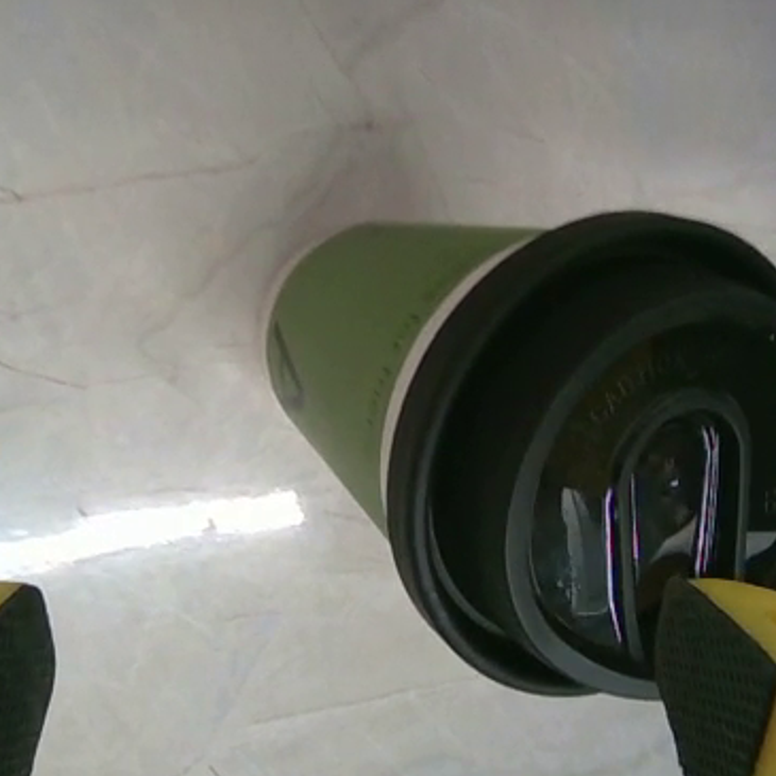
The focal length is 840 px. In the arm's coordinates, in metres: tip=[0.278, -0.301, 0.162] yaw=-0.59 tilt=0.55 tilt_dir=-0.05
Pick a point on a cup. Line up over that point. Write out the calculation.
Cup: at (360, 341)
Spot straight below the gripper: (94, 358)
Offset right in the picture ≈ 0.036 m
Offset up in the picture ≈ 0.016 m
Picture right, in the arm's axes = (cos(yaw), sin(yaw)) = (cos(-0.59), sin(-0.59)) = (0.831, -0.556)
Picture up, in the arm's axes = (-sin(yaw), cos(yaw)) = (0.556, 0.831)
Move = offset right · picture right + offset up · picture up = 0.036 · (0.831, -0.556) + 0.016 · (0.556, 0.831) = (0.039, -0.007) m
Goal = tip + move = (0.278, -0.301) + (0.039, -0.007) = (0.317, -0.308) m
Length of the move = √(0.039² + (-0.007)²) = 0.040 m
Already lined up (within 0.02 m)? 0.040 ≥ 0.02, so no
